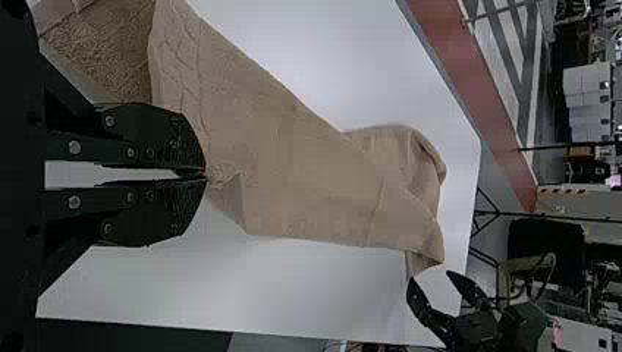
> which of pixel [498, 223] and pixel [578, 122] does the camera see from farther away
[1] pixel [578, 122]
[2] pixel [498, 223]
1
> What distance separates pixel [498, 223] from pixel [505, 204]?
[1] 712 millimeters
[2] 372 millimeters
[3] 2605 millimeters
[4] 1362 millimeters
2
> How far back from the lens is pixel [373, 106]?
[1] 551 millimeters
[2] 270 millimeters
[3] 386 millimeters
1
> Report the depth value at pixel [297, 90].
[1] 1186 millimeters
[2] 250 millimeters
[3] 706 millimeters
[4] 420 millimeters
4
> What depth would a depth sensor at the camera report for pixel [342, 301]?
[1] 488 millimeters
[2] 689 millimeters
1
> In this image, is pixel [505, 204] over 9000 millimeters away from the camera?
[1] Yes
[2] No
2
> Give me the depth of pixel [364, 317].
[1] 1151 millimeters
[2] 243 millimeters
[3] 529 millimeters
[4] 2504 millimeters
3
